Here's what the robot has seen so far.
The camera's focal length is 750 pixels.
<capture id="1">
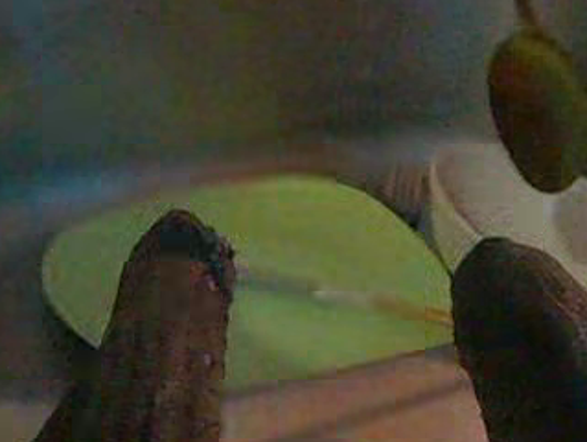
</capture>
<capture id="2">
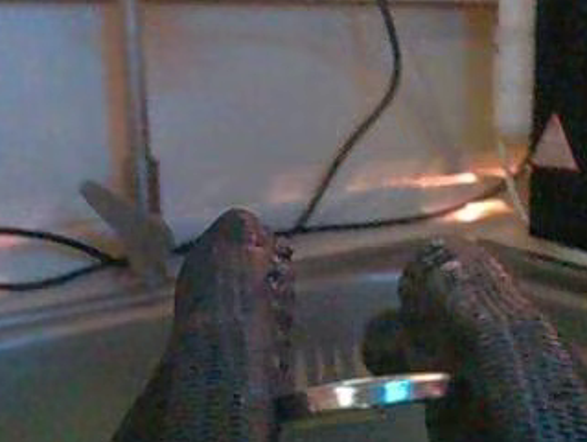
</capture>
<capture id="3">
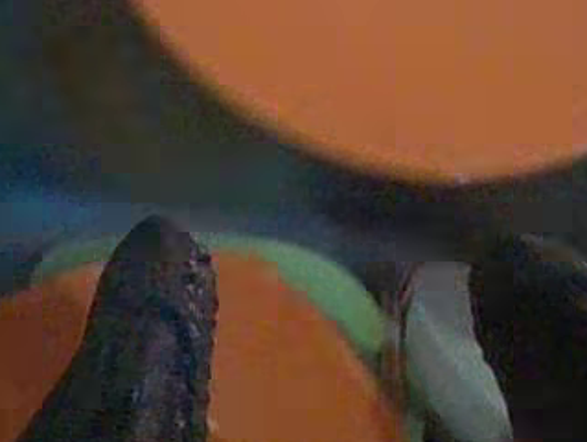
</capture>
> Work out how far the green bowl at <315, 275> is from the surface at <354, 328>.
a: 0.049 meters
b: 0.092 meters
a: 0.049 meters
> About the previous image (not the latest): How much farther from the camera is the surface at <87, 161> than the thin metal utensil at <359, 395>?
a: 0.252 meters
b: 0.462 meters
b: 0.462 meters
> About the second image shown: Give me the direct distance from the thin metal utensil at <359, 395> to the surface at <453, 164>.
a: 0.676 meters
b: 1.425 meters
a: 0.676 meters
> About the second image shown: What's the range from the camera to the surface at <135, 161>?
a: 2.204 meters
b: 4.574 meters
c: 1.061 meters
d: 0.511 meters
d: 0.511 meters
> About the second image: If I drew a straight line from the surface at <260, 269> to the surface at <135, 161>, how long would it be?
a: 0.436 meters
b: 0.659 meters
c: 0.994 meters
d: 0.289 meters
a: 0.436 meters
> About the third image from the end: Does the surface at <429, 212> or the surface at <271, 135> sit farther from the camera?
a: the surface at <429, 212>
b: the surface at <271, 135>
b: the surface at <271, 135>
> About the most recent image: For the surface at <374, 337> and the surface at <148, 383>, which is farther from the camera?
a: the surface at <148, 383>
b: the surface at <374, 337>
b: the surface at <374, 337>
